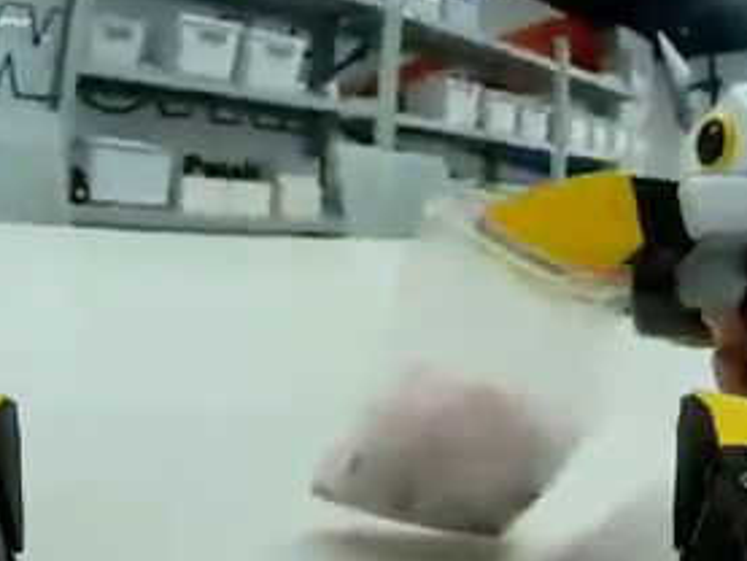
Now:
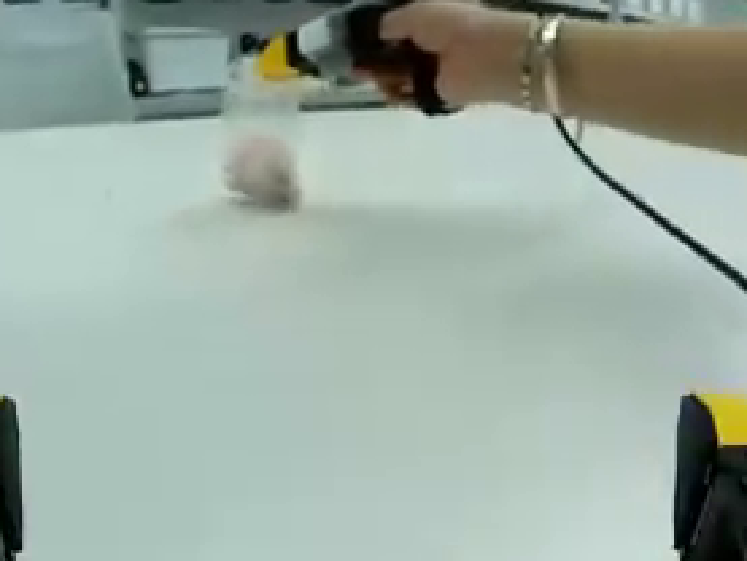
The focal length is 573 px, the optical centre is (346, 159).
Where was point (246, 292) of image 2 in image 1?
[145, 399]
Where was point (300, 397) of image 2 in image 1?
[180, 499]
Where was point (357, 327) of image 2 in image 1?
[248, 441]
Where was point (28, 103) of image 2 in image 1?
out of view
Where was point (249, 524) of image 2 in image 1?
out of view
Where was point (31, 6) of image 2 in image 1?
out of view
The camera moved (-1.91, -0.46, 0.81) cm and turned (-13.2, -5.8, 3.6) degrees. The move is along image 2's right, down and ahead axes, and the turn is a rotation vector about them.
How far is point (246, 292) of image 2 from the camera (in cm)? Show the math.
Match in image 1: (145, 399)
Lens distortion: too large to triangulate
Estimated depth ≈ 31.2 cm
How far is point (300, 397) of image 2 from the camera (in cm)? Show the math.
Match in image 1: (180, 499)
Lens distortion: too large to triangulate
Estimated depth ≈ 21.1 cm
